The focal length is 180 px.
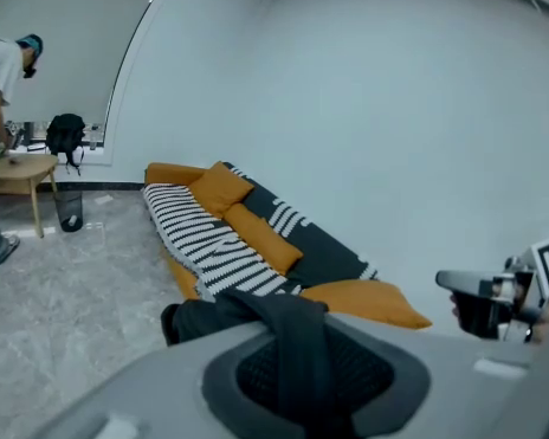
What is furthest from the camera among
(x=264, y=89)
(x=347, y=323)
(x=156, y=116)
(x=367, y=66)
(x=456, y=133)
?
(x=156, y=116)

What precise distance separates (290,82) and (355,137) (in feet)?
2.343

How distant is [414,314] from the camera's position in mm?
405

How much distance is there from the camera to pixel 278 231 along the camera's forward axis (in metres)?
1.116

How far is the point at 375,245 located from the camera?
817 millimetres

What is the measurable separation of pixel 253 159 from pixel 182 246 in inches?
34.26

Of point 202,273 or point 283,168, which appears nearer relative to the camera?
point 202,273

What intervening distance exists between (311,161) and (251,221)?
545mm

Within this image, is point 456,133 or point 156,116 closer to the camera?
point 456,133

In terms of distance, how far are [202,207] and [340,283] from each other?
1043 mm

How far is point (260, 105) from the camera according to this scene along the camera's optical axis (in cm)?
134.3

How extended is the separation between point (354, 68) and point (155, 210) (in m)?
1.529

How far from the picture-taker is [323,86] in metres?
0.981

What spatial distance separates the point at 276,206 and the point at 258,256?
35.6cm

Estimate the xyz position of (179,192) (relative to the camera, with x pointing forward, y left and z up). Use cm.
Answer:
(133.7, 74.7, 21.4)

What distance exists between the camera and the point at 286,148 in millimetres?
1186

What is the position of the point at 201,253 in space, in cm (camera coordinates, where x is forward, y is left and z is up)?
(87.4, 36.9, -17.0)

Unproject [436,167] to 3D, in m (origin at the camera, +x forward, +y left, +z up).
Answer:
(0.610, -0.731, 0.253)

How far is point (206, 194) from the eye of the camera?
1.328 m

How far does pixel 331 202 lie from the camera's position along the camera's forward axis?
3.218ft

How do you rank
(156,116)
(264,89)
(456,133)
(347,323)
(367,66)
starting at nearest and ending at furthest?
(347,323)
(456,133)
(367,66)
(264,89)
(156,116)

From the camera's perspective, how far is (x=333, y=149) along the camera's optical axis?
963 mm
